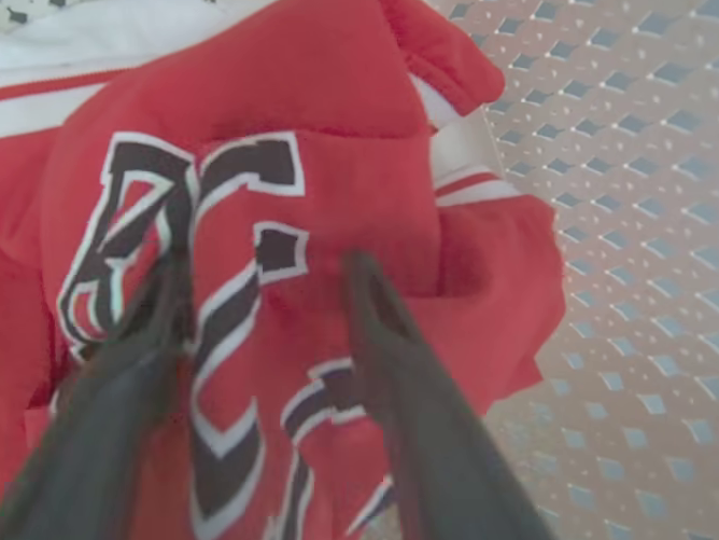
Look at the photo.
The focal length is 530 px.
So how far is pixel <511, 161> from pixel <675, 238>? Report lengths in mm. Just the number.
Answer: 68
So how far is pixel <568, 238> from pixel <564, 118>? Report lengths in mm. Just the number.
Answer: 44
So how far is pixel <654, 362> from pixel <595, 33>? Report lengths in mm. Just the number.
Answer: 102
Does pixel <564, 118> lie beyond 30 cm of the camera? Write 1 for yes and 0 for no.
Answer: 0
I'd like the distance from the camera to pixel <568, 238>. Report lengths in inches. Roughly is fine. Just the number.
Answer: 8
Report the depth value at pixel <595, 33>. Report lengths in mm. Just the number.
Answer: 154
